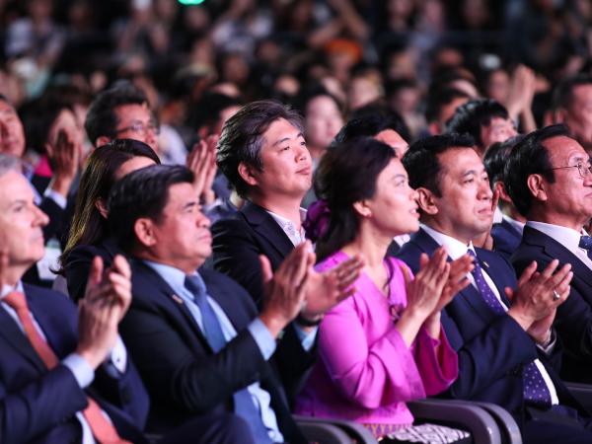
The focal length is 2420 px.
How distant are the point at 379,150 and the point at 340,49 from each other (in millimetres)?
13471

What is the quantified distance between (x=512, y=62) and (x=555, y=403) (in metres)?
10.5

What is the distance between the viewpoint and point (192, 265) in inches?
231

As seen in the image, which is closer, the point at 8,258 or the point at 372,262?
the point at 8,258

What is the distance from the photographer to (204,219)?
232 inches

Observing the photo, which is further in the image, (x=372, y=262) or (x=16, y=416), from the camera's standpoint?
(x=372, y=262)

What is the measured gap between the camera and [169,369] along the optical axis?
18.3 ft

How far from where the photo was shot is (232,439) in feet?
17.2

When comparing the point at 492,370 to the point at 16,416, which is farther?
the point at 492,370

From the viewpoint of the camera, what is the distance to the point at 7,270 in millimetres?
5461

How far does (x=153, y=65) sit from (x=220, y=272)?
13.7m

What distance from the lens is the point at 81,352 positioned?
5187 mm

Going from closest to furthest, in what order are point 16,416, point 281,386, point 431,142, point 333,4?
point 16,416 → point 281,386 → point 431,142 → point 333,4

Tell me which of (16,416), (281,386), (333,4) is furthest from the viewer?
(333,4)

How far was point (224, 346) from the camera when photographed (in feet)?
18.6

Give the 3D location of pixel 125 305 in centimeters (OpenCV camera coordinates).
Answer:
(-36, 18, 511)

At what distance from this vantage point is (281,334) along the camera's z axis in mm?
6020

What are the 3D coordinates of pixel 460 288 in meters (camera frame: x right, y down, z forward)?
(0.41, 0.17, 6.12)

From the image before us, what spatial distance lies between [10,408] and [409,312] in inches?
56.5

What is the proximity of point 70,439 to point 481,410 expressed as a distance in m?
1.48

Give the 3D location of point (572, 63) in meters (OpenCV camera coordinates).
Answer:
(1.95, -1.11, 17.05)

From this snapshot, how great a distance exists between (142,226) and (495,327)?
1.35 meters

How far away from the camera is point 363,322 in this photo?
6.30m
